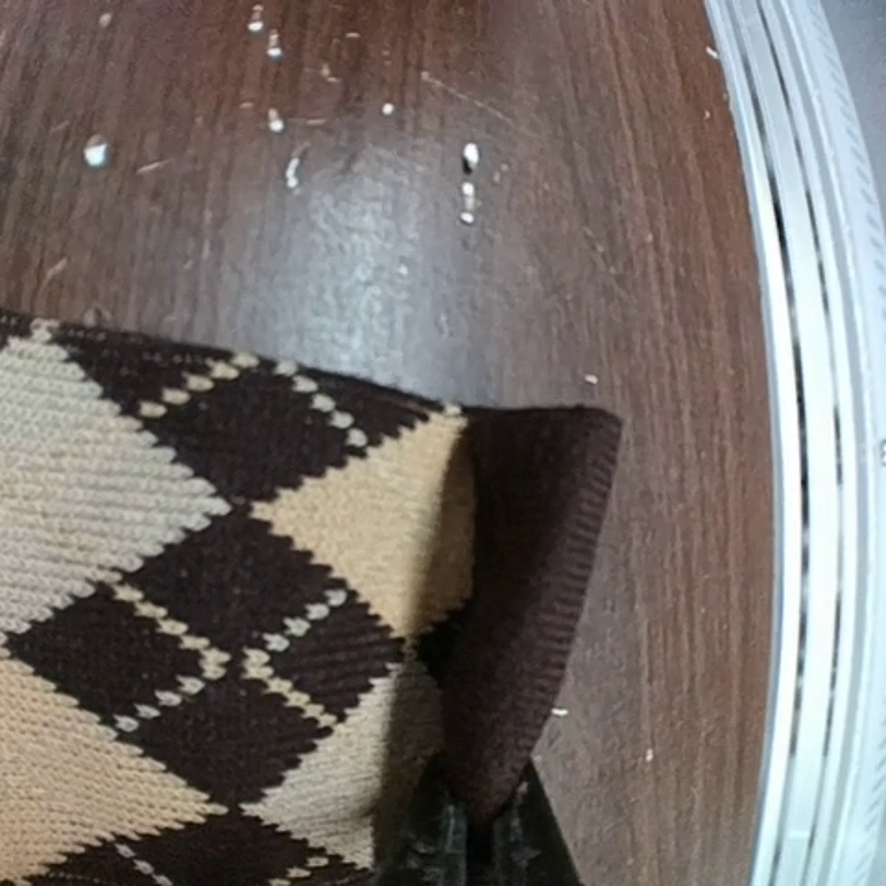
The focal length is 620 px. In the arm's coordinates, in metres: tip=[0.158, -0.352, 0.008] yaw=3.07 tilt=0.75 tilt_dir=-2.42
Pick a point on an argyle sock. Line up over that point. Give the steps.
Argyle sock: pixel (143, 593)
Spot straight below the gripper: (457, 771)
Offset right in the image ≈ -0.051 m
Offset up in the image ≈ 0.034 m
Image right, in the arm's axes = (cos(yaw), sin(yaw)) = (cos(3.07), sin(3.07)) = (-0.997, 0.072)
Image up, in the arm's axes = (-sin(yaw), cos(yaw)) = (-0.072, -0.997)
Move = offset right × image right + offset up × image up = -0.051 × (-0.997, 0.072) + 0.034 × (-0.072, -0.997) = (0.048, -0.038) m
Goal = tip + move = (0.158, -0.352) + (0.048, -0.038) = (0.206, -0.390) m
Length of the move = √(0.048² + (-0.038)²) = 0.061 m
Lined up already (within 0.02 m)? 0.061 ≥ 0.02, so no
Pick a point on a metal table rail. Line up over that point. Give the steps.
Metal table rail: pixel (835, 460)
Spot straight below the gripper: (457, 771)
Offset right in the image ≈ 0.150 m
Offset up in the image ≈ 0.062 m
Image right, in the arm's axes = (cos(yaw), sin(yaw)) = (cos(3.07), sin(3.07)) = (-0.997, 0.072)
Image up, in the arm's axes = (-sin(yaw), cos(yaw)) = (-0.072, -0.997)
Move = offset right × image right + offset up × image up = 0.150 × (-0.997, 0.072) + 0.062 × (-0.072, -0.997) = (-0.154, -0.051) m
Goal = tip + move = (0.158, -0.352) + (-0.154, -0.051) = (0.004, -0.403) m
Length of the move = √((-0.154)² + (-0.051)²) = 0.162 m
Lined up already (within 0.02 m)? 0.162 ≥ 0.02, so no
